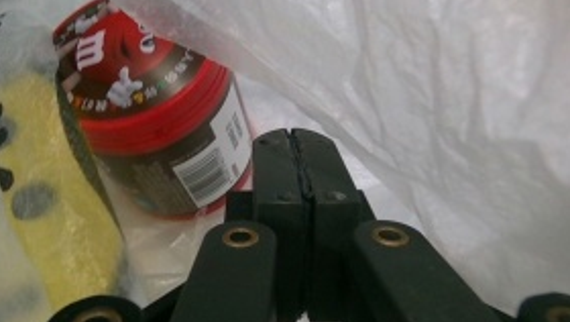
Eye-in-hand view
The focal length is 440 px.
Prompt: The tub at (161, 125) and pixel (393, 90): how much farther off is the second one? Give it in millimetres.
Response: 82mm

Prompt: Can you measure pixel (393, 90) to the tub at (161, 125)? Give it in millimetres.
Response: 124mm

Prompt: Please tell me the depth of pixel (452, 186) as seen from the camera. Give it in millimetres.
Response: 188mm

Prompt: Estimate, in the real 3D scene, the distance from pixel (558, 133) to pixel (471, 111). Give it in millimetres.
Response: 37mm

Prompt: Which of pixel (167, 51) and pixel (520, 11) is the camera farther from?
Response: Pixel (520, 11)

Prompt: Can you tell how far pixel (558, 133) is from the camera? Give it in millimetres.
Response: 198mm

